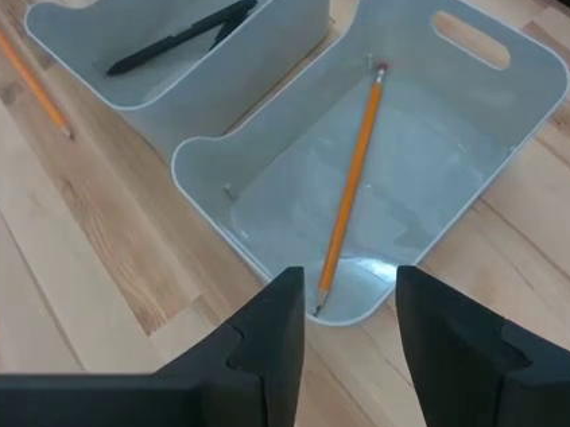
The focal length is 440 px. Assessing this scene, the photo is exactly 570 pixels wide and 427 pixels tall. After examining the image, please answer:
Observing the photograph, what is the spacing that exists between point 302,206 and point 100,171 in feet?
0.536

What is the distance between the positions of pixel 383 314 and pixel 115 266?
187mm

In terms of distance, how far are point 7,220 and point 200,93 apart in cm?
18.7

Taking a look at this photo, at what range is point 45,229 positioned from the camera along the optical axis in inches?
13.20

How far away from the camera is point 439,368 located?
79 mm

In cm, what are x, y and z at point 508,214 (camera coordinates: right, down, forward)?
(14.7, 0.1, 28.0)

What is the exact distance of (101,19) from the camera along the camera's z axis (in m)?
0.347

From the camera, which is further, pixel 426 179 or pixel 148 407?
pixel 426 179

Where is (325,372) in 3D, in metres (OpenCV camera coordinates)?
(0.025, 0.096, 0.264)

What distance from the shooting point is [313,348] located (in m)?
0.270

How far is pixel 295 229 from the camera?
0.981ft

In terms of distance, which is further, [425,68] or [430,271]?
[425,68]

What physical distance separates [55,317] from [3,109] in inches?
7.86

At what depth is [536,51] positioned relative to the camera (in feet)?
0.761

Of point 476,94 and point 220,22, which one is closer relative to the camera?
point 476,94

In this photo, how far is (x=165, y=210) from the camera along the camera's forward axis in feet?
1.063

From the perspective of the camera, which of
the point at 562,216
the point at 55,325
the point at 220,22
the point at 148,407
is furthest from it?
the point at 220,22

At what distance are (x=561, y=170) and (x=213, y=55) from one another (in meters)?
0.241

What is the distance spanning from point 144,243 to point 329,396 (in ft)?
0.536

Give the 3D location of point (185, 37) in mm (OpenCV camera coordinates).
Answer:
(-83, -147, 366)

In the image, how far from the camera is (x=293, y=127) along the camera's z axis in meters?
0.310

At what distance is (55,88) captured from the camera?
1.271 ft

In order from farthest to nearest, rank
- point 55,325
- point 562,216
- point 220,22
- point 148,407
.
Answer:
point 220,22 → point 55,325 → point 562,216 → point 148,407
